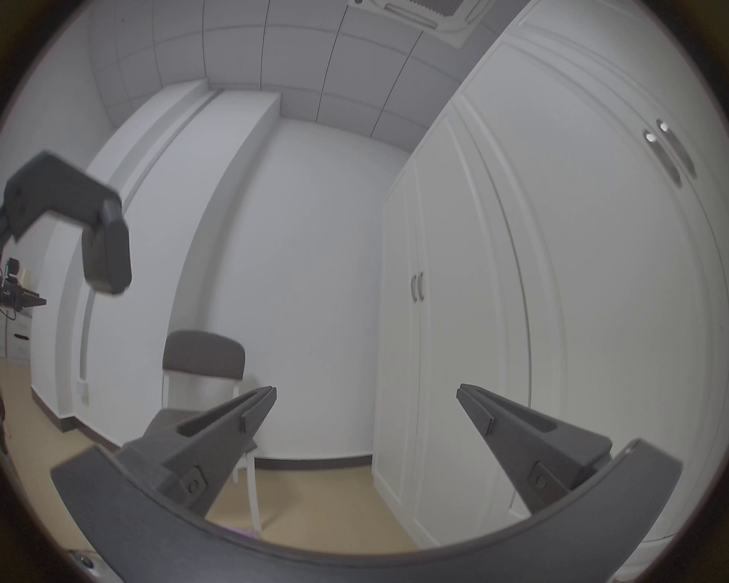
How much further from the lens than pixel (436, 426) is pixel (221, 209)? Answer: 20.0in
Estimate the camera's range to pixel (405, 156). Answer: 72.7in
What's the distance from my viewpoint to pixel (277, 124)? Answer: 56.8in
